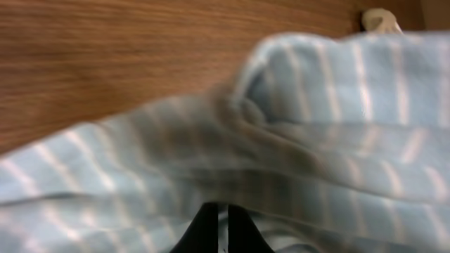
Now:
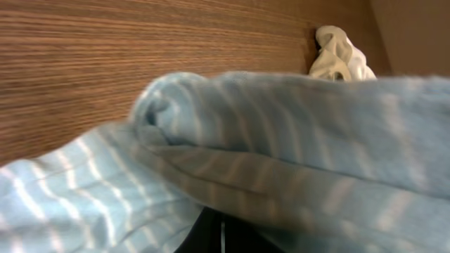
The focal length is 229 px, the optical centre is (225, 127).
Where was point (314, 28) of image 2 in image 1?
[360, 10]
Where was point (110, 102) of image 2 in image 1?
[168, 72]
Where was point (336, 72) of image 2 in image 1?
hidden
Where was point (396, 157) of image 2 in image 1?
out of view
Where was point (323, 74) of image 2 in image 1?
hidden
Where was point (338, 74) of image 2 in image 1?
hidden
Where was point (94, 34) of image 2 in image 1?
out of view
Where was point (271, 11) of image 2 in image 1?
out of view
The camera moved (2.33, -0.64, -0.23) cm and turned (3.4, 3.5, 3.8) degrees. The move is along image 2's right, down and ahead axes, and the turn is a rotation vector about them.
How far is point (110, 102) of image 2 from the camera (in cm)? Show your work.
Same point in image 1: (168, 72)
Lens distortion: small
Without the rotation = (168, 72) rotated by (-3.4, -3.5, -3.8) degrees = (151, 90)
Shift in x = 151 - 110 = 41 px
Pixels from centre = 151 - 225 = -74 px
Depth = (focal length · move right - pixels from centre · move ahead) / shift = (229 · 2.33 - (-74) · (-0.23)) / 41 = (533.57 - 17.02) / 41 = 516.55 / 41 = 12.6 cm
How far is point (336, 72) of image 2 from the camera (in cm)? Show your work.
Same point in image 1: hidden, so can't triangulate
Depth by eye ≈ 26.5 cm
